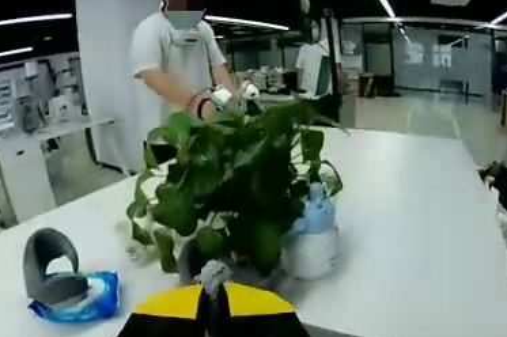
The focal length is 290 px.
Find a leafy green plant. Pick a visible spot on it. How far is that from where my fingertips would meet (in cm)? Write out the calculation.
Where the fingertips would meet: at (219, 265), depth ≈ 12.4 cm
Leafy green plant: at (231, 193), depth ≈ 40.3 cm
Forward = object depth - fingertip depth = 40.3 - 12.4 = 27.9 cm
Right of the fingertips ≈ 1.2 cm
Down from the fingertips ≈ 0.5 cm
Straight-line distance = √(forward² + right² + down²) = √(27.9² + 1.2² + 0.5²) = 27.9 cm
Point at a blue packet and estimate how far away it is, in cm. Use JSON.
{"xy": [99, 306], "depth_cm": 38.9}
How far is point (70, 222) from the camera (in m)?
0.729
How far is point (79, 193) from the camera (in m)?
2.722
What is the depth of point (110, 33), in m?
2.720
